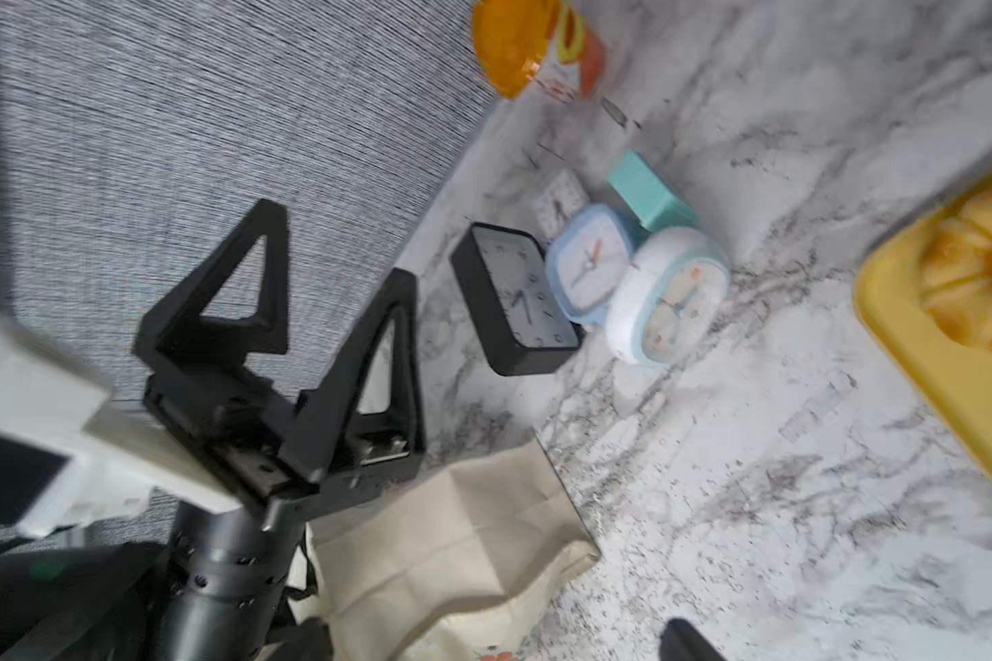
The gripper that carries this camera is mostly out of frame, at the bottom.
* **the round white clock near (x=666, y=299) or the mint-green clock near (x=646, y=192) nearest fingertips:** The round white clock.
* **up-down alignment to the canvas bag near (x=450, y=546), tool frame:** 0.220 m down.
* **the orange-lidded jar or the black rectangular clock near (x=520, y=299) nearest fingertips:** The black rectangular clock.
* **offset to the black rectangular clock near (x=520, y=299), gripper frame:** 0.017 m right / 0.037 m down / 0.374 m forward.
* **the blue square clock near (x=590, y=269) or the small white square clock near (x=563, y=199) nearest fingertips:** The blue square clock.
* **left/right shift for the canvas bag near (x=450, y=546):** 0.047 m left.
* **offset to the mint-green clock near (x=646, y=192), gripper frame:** 0.115 m right / 0.057 m up / 0.331 m forward.
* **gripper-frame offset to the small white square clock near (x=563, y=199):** 0.063 m right / 0.042 m up / 0.443 m forward.
